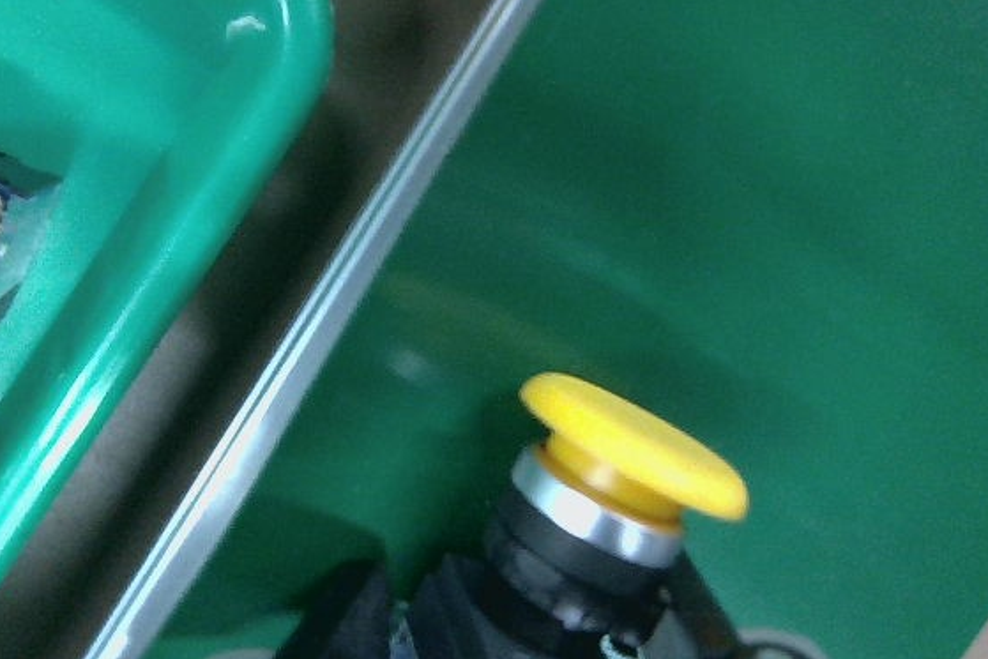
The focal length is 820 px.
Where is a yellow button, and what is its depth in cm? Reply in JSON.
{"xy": [612, 451], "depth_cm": 12.6}
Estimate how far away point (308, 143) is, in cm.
19.0
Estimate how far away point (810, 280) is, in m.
0.149
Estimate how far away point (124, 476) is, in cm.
19.6
